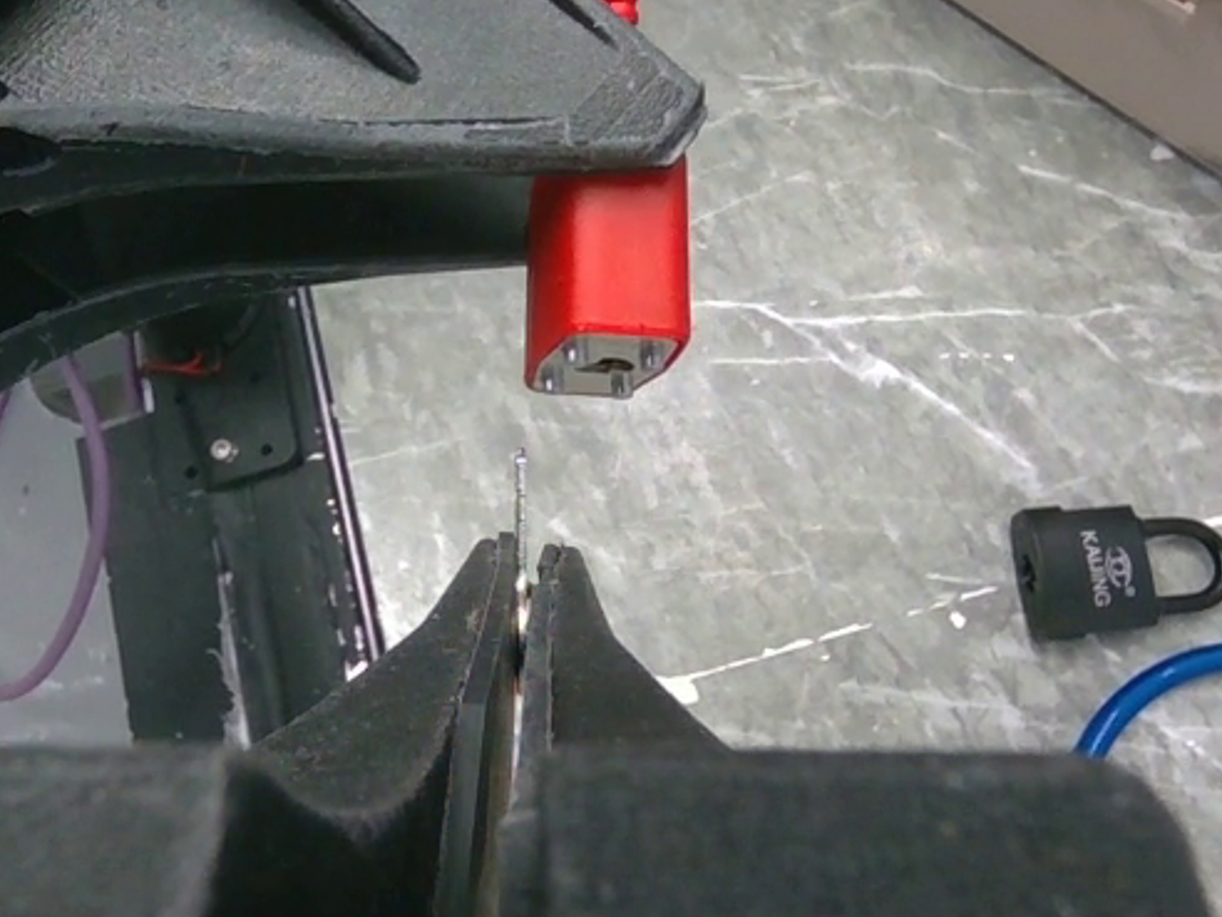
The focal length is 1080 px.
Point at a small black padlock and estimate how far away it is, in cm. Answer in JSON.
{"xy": [1081, 557], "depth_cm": 45.4}
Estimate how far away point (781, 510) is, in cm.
50.4
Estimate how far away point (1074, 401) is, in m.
0.502
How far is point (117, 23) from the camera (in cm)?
13.0
